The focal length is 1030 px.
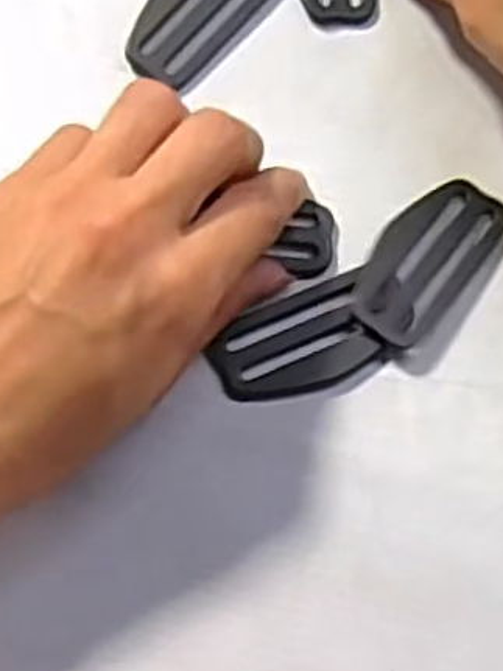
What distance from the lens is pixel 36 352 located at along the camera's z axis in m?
0.24

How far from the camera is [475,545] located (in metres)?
0.29

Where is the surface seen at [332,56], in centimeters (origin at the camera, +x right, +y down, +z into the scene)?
(2.6, -8.9, 33.8)

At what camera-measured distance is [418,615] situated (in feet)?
0.93

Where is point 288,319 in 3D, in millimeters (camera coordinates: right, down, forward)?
(11, -4, 304)

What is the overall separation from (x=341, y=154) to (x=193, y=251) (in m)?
0.09

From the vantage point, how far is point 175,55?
33.1 cm

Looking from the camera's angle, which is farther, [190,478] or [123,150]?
[190,478]

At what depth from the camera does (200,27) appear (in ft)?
1.10

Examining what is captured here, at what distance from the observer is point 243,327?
0.996 feet

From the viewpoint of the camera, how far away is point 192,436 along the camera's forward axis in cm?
29.7

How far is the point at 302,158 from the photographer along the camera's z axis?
12.79 inches

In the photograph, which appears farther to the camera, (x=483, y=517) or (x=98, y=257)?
(x=483, y=517)

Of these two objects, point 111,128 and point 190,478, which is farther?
point 190,478

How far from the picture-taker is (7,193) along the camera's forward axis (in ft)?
0.85

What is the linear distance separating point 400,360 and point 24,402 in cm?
11.7

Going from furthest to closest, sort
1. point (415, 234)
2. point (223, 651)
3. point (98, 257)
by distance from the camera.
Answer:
1. point (415, 234)
2. point (223, 651)
3. point (98, 257)

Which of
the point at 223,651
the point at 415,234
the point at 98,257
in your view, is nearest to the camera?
the point at 98,257

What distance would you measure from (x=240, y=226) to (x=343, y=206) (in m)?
0.06

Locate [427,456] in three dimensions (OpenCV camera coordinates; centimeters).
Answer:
(5.0, 3.5, 29.8)

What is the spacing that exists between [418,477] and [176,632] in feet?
0.27

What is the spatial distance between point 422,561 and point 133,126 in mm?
142
